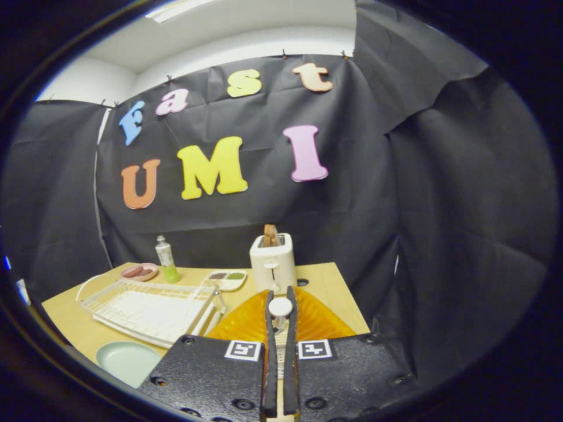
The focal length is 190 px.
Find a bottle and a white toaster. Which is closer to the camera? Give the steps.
Bottle: pixel (162, 247), depth ≈ 59.4 cm
White toaster: pixel (272, 258), depth ≈ 49.2 cm
Depths: 49.2 < 59.4
Closer: white toaster
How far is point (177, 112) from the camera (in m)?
0.774
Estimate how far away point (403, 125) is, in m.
0.551
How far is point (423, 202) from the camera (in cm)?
56.5
